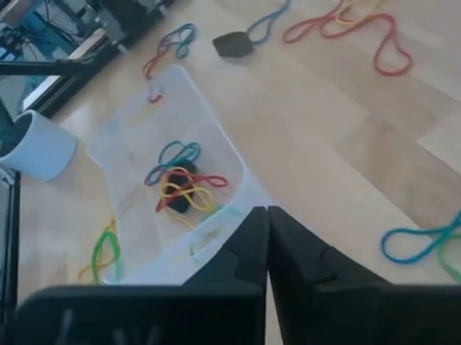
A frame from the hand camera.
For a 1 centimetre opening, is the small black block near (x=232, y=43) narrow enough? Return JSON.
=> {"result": false}
